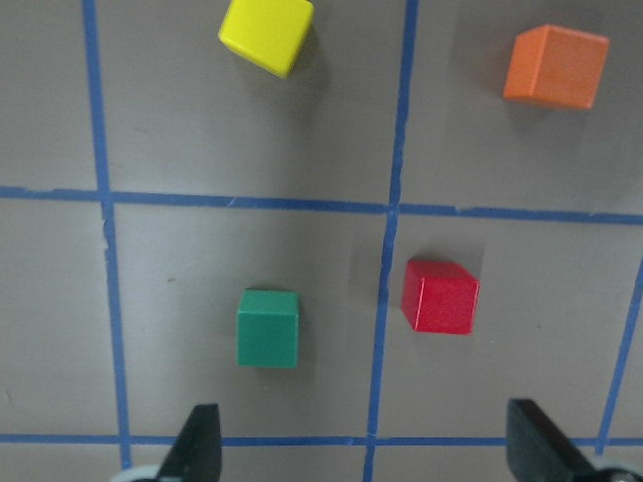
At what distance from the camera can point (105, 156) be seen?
41.1cm

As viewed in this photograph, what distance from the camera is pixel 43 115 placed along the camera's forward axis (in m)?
0.40

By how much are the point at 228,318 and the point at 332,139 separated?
19.9 centimetres

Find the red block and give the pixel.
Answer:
(439,295)

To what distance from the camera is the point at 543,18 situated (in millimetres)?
404

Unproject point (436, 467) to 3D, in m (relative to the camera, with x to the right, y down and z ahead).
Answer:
(0.129, 0.254, 0.525)

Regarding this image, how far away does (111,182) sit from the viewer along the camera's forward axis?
41.8 cm

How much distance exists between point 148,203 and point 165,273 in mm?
69

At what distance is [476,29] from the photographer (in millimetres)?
402

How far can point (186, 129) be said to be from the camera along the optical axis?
0.41 meters

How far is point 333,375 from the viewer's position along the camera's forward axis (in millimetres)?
484

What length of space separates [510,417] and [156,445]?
451 millimetres

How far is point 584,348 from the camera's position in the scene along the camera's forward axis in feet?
1.62

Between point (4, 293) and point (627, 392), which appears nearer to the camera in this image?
point (4, 293)

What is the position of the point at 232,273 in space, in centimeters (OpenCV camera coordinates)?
(-8.4, 3.1, 44.8)

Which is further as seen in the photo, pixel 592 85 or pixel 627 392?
pixel 627 392

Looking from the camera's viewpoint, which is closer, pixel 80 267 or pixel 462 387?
pixel 80 267

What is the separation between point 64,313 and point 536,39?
0.48m
